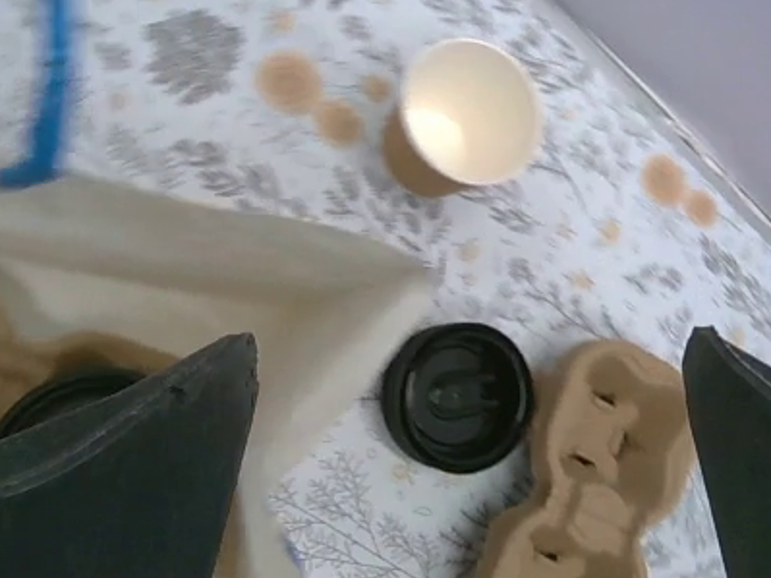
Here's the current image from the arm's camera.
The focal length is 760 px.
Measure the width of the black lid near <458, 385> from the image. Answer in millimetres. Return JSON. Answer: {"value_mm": 93}
